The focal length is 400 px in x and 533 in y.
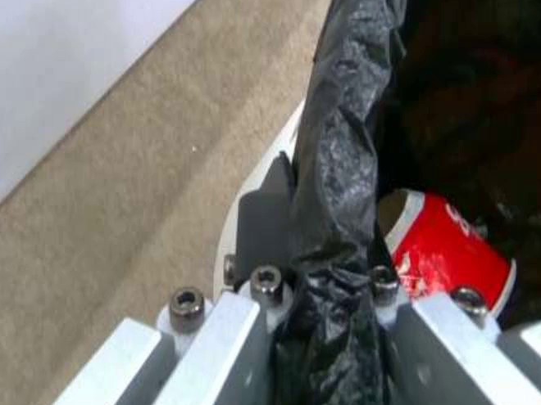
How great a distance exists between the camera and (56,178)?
0.464 metres

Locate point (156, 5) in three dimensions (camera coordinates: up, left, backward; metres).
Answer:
(0.195, 0.150, -0.517)

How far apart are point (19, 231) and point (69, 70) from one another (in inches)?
5.65

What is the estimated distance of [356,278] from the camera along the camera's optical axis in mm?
94

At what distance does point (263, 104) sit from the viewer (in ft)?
1.929

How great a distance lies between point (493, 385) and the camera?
0.225 feet

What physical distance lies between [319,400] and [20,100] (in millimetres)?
413

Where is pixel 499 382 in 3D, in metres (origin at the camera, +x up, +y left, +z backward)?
(-0.023, -0.038, -0.069)

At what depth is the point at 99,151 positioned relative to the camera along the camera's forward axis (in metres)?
0.491

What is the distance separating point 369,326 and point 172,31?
1.861 ft

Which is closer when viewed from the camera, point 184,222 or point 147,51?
point 184,222

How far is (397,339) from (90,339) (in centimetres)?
39.7

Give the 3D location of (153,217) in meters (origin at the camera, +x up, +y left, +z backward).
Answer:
(-0.013, 0.140, -0.481)

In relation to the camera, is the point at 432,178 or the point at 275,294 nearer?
the point at 275,294

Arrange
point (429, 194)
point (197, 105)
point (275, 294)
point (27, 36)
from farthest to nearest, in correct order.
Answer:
1. point (197, 105)
2. point (27, 36)
3. point (429, 194)
4. point (275, 294)

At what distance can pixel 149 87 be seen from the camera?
21.42 inches

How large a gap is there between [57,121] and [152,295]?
0.188 m

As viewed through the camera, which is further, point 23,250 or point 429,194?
point 23,250

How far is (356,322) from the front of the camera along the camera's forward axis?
0.091 meters

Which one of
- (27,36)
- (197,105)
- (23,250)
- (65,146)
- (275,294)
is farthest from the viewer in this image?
(197,105)

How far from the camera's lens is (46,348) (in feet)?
1.316

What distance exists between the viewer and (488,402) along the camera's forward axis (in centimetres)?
6.7

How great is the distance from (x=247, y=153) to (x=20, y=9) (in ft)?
0.967
